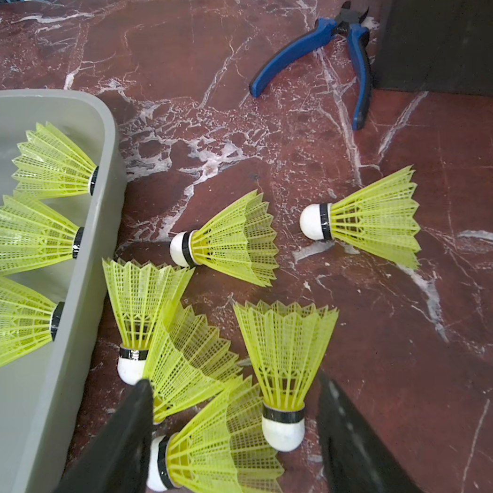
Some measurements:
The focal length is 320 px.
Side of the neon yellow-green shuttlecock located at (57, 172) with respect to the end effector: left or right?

Left.

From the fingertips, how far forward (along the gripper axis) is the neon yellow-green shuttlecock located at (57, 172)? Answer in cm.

18.9 cm.

